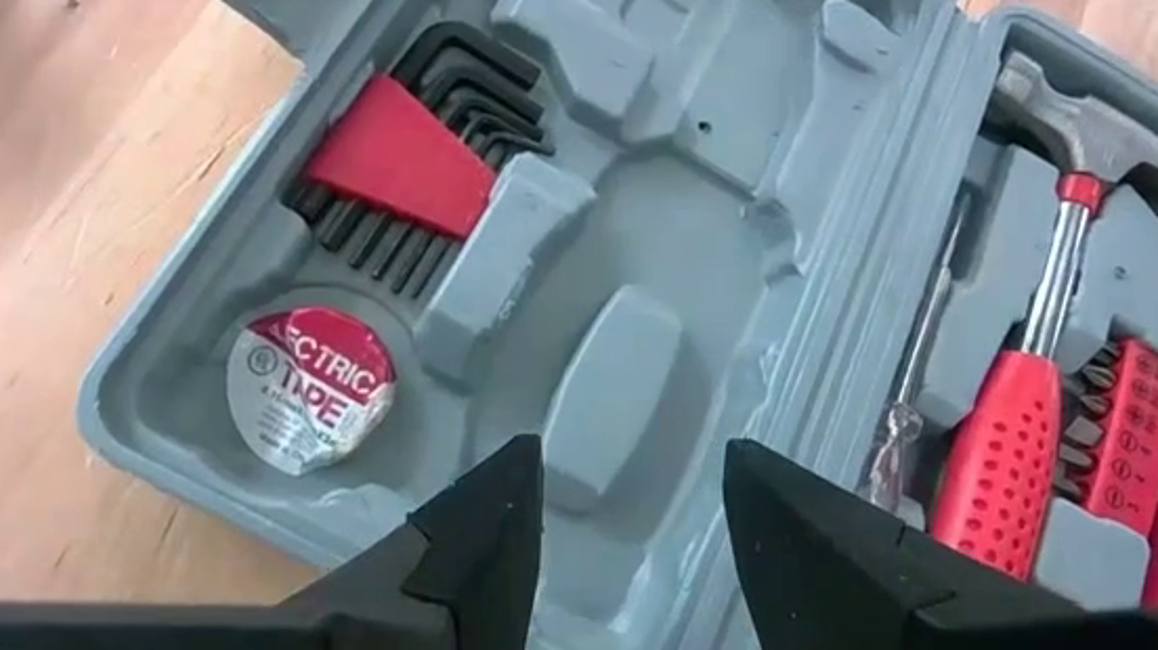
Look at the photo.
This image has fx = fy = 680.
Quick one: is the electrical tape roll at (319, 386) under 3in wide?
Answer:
Yep
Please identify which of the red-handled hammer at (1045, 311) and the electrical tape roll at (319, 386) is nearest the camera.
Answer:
electrical tape roll
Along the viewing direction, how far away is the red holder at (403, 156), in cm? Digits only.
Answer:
14.6
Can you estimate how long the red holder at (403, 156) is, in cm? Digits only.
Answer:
3.6
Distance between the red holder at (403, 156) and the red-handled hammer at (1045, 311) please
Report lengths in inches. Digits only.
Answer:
6.3
